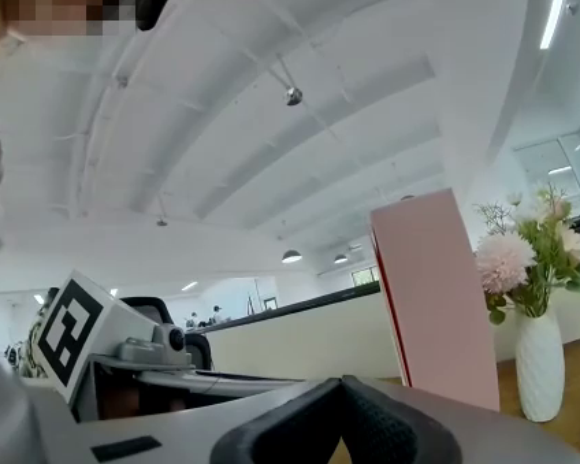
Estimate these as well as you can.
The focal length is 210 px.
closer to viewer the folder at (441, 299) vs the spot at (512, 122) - The folder at (441, 299).
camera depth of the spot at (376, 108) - 2.89 metres.
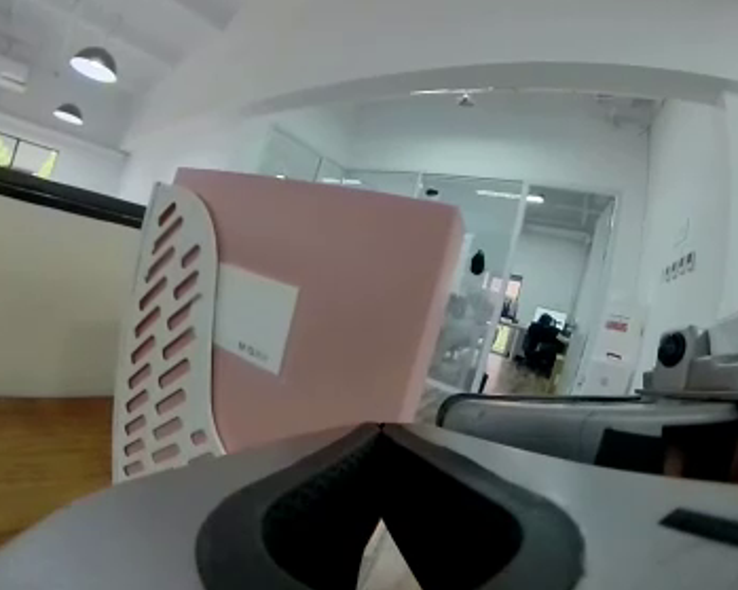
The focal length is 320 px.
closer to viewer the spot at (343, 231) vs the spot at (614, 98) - The spot at (343, 231).
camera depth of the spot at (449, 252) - 0.16 metres.
